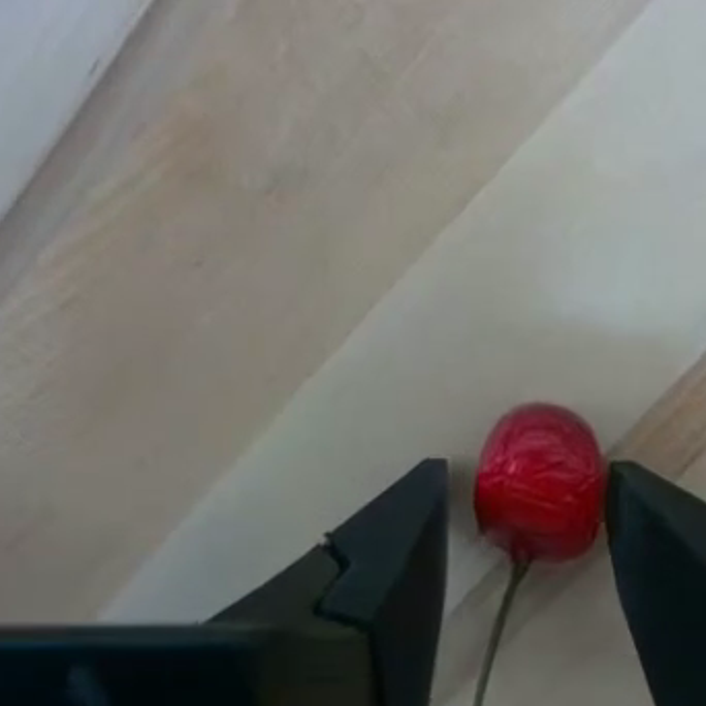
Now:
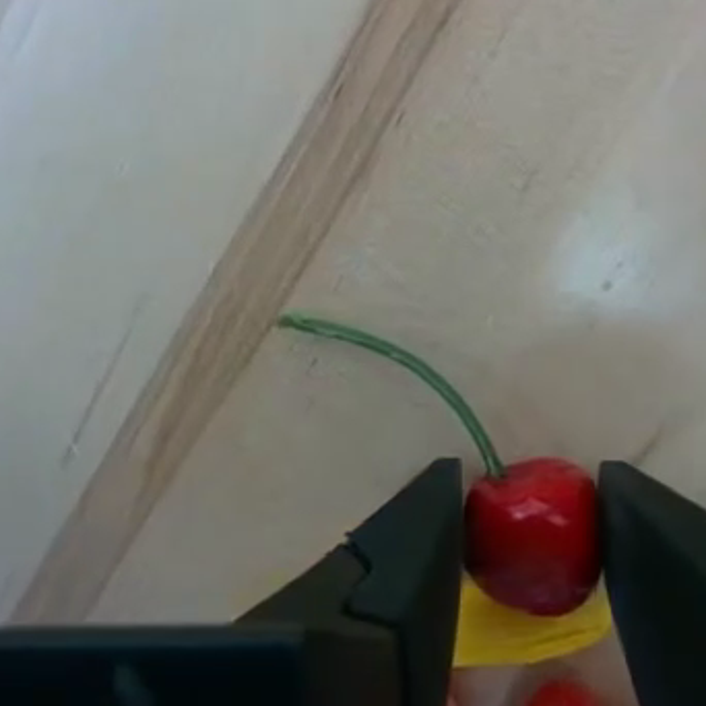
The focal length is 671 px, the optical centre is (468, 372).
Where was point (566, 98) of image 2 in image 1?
out of view
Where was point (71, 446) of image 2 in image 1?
hidden
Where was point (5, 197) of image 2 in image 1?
[425, 348]
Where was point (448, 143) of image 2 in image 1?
out of view
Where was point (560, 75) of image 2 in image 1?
out of view
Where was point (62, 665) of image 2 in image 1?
on the gripper
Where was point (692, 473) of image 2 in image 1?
out of view
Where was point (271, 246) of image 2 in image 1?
[668, 433]
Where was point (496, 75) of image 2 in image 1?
out of view
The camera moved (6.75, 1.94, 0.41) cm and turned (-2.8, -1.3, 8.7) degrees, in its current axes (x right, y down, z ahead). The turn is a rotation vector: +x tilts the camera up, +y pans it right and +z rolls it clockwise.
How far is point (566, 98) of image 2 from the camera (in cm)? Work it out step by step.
In image 1: out of view, so can't triangulate
Estimated depth ≈ 10.2 cm
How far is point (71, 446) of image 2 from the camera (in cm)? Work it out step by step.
In image 1: hidden, so can't triangulate
Estimated depth ≈ 11.2 cm
